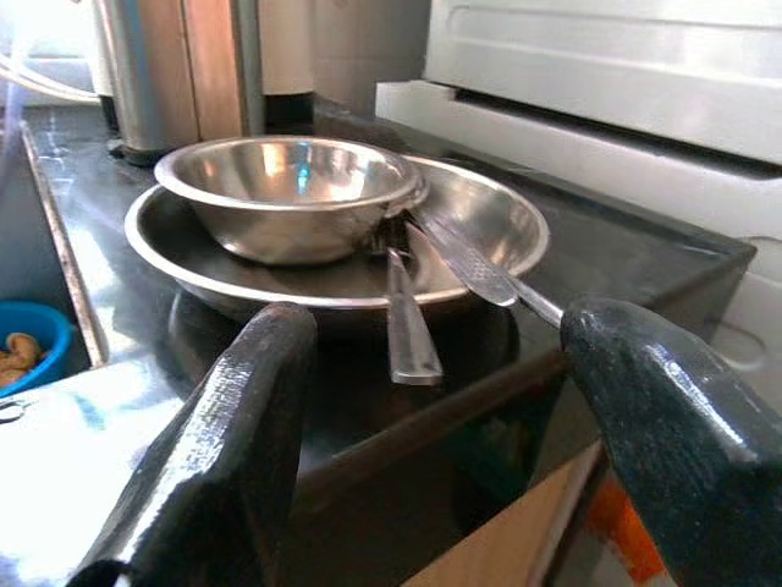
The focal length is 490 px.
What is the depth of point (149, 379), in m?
0.157
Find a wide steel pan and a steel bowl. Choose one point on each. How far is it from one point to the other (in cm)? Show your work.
Wide steel pan: pixel (489, 219), depth ≈ 24.5 cm
Steel bowl: pixel (286, 188), depth ≈ 25.6 cm
Offset in the image plane ≈ 10.6 cm
Depth offset = 25.6 − 24.5 = 1.1 cm
Distance = √(offset in the image plane² + depth offset²) = √(10.6² + 1.1²) = 10.7 cm
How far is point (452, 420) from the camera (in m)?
0.158
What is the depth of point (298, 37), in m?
0.456
